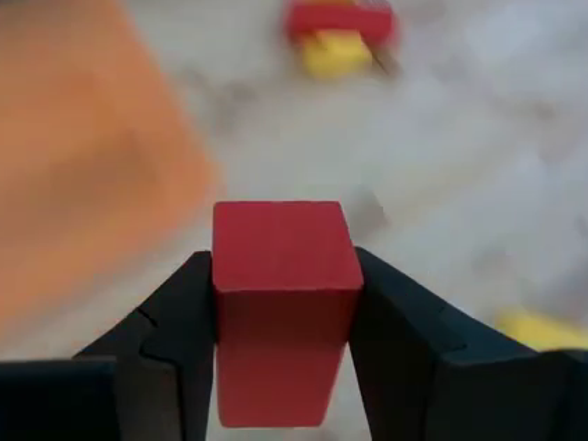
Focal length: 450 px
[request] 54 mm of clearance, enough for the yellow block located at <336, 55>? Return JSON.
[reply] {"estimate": true}
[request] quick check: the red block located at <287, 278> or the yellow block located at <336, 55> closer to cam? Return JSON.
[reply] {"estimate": "red block"}
